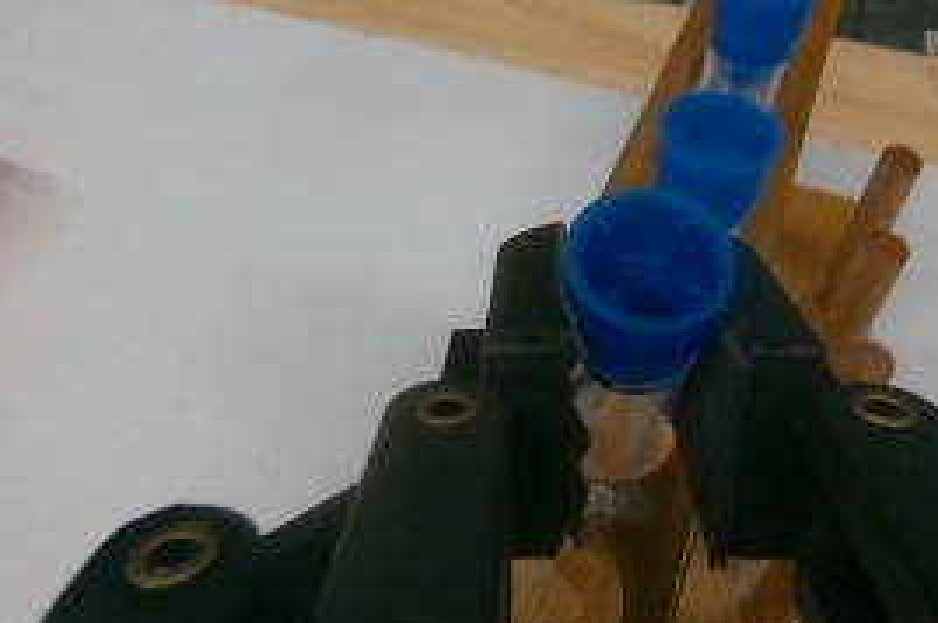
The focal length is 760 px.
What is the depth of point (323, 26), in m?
0.338
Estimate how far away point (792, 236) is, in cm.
23.3
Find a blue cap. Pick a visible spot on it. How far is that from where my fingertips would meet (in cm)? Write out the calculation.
Where the fingertips would meet: at (604, 309), depth ≈ 11.2 cm
Blue cap: at (652, 264), depth ≈ 8.7 cm
Ahead = object depth - fingertip depth = 8.7 - 11.2 = -2.5 cm
Right of the fingertips ≈ 0.3 cm
Down from the fingertips ≈ -0.7 cm
Total distance = sqrt(ahead^2 + right^2 + down^2) = sqrt((-2.5)^2 + 0.3^2 + (-0.7)^2) = 2.6 cm
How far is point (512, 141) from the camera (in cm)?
28.6
